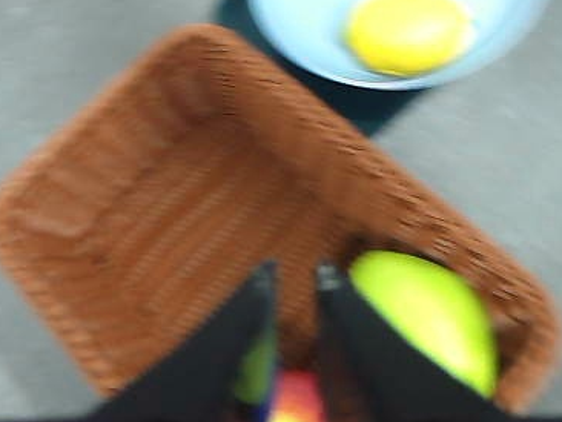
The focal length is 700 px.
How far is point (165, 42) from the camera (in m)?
0.45
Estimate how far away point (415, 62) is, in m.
0.43
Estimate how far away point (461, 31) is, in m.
0.43
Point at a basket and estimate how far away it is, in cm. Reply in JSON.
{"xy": [160, 175], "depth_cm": 47.3}
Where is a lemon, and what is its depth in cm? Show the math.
Position in the image: (409, 29)
Edge pixels: (353, 53), (461, 7)
Span in the image = √((461 - 353)² + (53 - 7)²) = 117 px
Physical span ≈ 7.3 cm
Distance = focal length · physical span / span in the image = 700 · 7.3 / 117 = 43.7 cm
